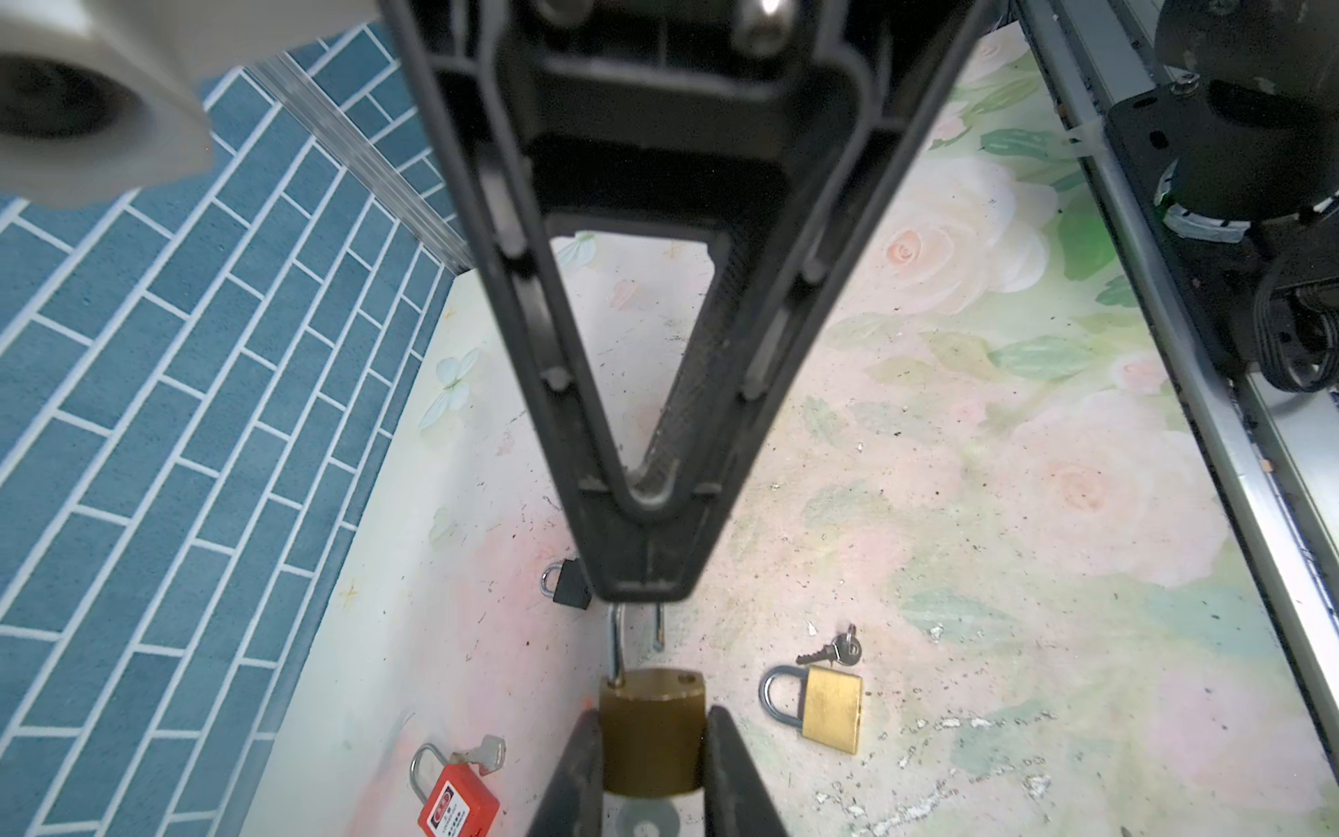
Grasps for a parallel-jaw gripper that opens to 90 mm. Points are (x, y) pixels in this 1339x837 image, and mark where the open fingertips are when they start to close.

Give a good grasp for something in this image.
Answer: [[808, 766], [830, 644]]

